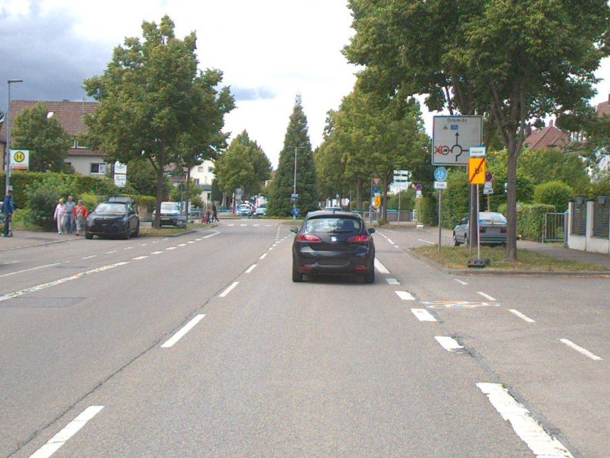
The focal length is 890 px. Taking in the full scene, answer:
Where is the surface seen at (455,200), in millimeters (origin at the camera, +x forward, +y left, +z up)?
(56222, -9495, 1669)

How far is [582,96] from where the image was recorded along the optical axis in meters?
24.5

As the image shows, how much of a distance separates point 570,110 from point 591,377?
17.9 metres

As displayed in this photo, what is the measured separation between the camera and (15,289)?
16285 millimetres

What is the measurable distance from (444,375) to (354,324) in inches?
141

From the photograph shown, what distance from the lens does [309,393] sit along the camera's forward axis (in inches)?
291

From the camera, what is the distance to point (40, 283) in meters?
17.6

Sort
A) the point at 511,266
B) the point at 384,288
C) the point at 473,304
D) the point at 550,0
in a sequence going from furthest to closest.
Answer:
the point at 511,266 > the point at 550,0 > the point at 384,288 > the point at 473,304

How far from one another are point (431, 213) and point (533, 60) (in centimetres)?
4219

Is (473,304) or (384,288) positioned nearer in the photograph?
(473,304)

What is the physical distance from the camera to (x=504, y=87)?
925 inches

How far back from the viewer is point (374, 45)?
76.6 feet

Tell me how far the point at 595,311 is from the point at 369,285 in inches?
214

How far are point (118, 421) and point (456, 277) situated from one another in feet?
47.2

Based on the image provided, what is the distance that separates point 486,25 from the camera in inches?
863

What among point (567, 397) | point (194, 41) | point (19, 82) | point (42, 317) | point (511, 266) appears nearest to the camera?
point (567, 397)

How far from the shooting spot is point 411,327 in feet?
37.8

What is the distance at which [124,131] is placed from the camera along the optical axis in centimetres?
4620

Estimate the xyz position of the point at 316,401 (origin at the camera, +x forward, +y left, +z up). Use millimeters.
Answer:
(7135, -92, -1299)

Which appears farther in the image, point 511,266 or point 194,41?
point 194,41

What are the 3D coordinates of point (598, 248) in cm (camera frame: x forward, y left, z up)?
(2968, -985, -63)

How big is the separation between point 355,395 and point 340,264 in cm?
1044

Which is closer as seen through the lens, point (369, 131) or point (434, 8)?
point (434, 8)
